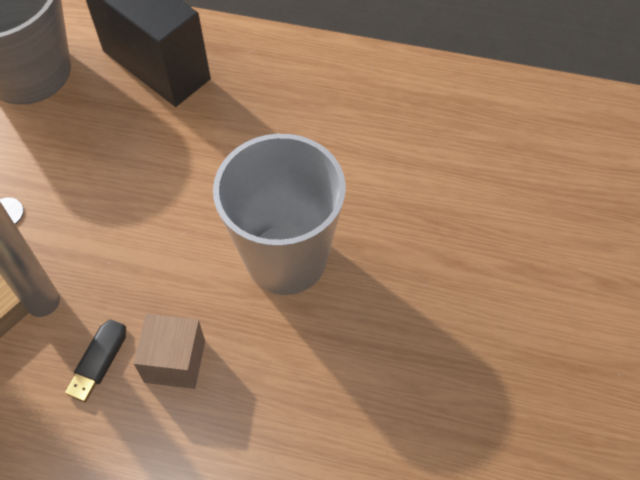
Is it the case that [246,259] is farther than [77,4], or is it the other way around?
[77,4]

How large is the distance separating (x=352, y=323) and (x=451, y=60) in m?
0.21

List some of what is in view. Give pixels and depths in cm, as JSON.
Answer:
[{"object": "box", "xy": [154, 43], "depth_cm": 52.3}, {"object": "plug", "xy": [97, 359], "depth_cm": 47.6}]

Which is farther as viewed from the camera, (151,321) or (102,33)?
(102,33)

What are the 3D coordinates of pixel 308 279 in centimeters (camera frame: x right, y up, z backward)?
(-0.7, -2.3, -48.9)

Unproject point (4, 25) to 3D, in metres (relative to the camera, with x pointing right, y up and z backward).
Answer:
(-0.215, 0.146, -0.585)

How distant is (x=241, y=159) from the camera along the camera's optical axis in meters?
0.46

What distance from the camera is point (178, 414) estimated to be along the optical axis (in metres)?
0.47

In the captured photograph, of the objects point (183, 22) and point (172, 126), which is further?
point (172, 126)

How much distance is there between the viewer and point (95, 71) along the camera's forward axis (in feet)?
1.93

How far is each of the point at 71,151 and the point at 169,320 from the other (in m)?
0.16

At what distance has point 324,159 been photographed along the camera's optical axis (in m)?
0.46

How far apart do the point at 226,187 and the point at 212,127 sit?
116 mm

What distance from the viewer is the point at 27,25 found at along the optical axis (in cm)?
50.8

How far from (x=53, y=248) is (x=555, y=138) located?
32.4 cm

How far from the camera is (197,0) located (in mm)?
1011

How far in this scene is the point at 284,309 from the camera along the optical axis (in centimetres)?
49.8

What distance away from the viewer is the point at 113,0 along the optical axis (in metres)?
0.53
